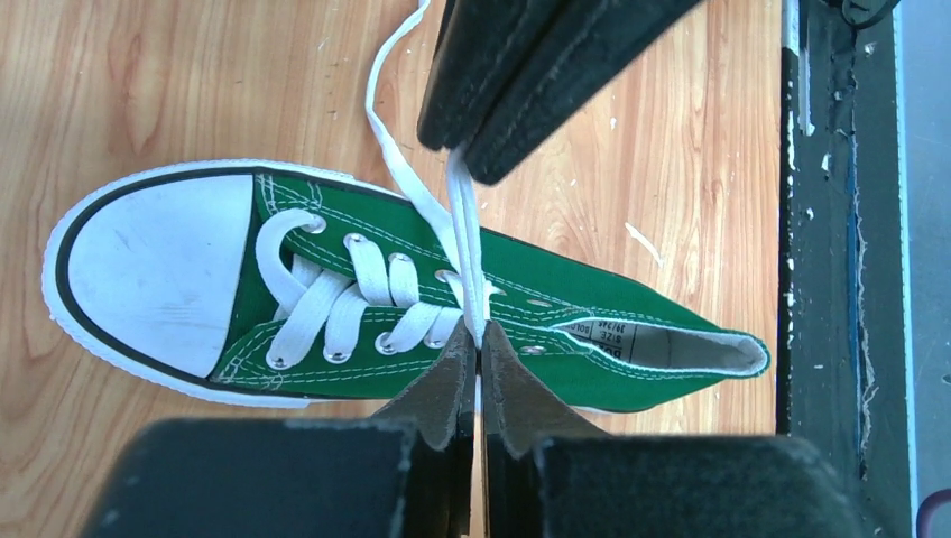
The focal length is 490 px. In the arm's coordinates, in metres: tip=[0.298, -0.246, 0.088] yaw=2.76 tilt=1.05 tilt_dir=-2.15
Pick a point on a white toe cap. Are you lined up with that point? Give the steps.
White toe cap: at (156, 252)
Spot straight below the gripper: (422, 331)
Offset right in the picture ≈ -0.096 m
Offset up in the picture ≈ 0.022 m
Picture right, in the arm's axes = (cos(yaw), sin(yaw)) = (cos(2.76), sin(2.76)) = (-0.928, 0.372)
Picture up, in the arm's axes = (-sin(yaw), cos(yaw)) = (-0.372, -0.928)
Move = offset right × picture right + offset up × picture up = -0.096 × (-0.928, 0.372) + 0.022 × (-0.372, -0.928) = (0.081, -0.056) m
Target = tip + move = (0.298, -0.246) + (0.081, -0.056) = (0.379, -0.302) m
Distance to move = √(0.081² + (-0.056)²) = 0.098 m
Lined up (within 0.02 m)? 0.098 ≥ 0.02, so no
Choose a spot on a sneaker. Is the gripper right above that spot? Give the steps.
Sneaker: at (268, 285)
Spot straight below the gripper: (422, 331)
Offset right in the picture ≈ -0.063 m
Offset up in the picture ≈ 0.014 m
Picture right, in the arm's axes = (cos(yaw), sin(yaw)) = (cos(2.76), sin(2.76)) = (-0.928, 0.372)
Picture up, in the arm's axes = (-sin(yaw), cos(yaw)) = (-0.372, -0.928)
Move = offset right × picture right + offset up × picture up = -0.063 × (-0.928, 0.372) + 0.014 × (-0.372, -0.928) = (0.053, -0.036) m
Target = tip + move = (0.298, -0.246) + (0.053, -0.036) = (0.351, -0.282) m
Distance to move = √(0.053² + (-0.036)²) = 0.064 m
Lined up (within 0.02 m)? 0.064 ≥ 0.02, so no
